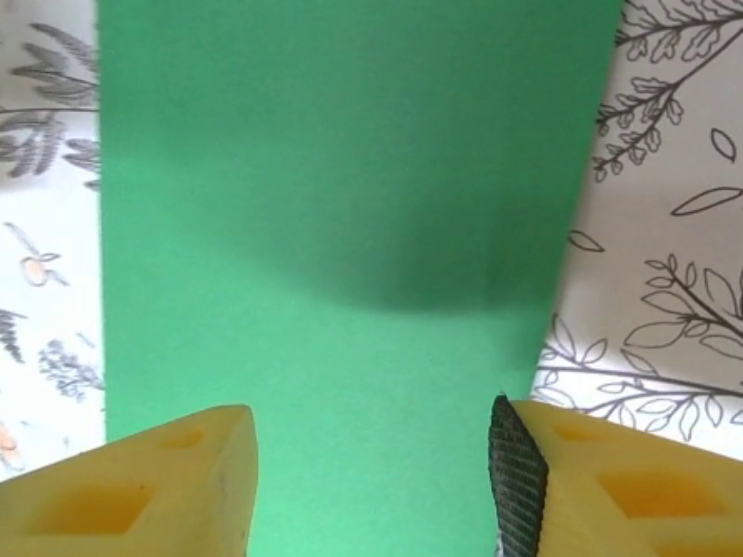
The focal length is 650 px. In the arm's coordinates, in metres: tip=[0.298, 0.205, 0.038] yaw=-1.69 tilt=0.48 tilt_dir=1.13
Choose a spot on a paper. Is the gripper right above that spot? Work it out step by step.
Paper: at (365, 84)
Going straight down, the gripper lands at: (441, 343)
Gap right in the picture ≈ -0.014 m
Gap up in the picture ≈ 0.046 m
Picture right, in the arm's axes = (cos(yaw), sin(yaw)) = (cos(-1.69), sin(-1.69)) = (-0.119, -0.993)
Picture up, in the arm's axes = (-sin(yaw), cos(yaw)) = (0.993, -0.119)
Move = gap right × picture right + gap up × picture up = -0.014 × (-0.119, -0.993) + 0.046 × (0.993, -0.119) = (0.047, 0.008) m
Goal = tip + move = (0.298, 0.205) + (0.047, 0.008) = (0.345, 0.213) m
Distance to move = √(0.047² + 0.008²) = 0.048 m
Lined up (within 0.02 m)? 0.048 ≥ 0.02, so no
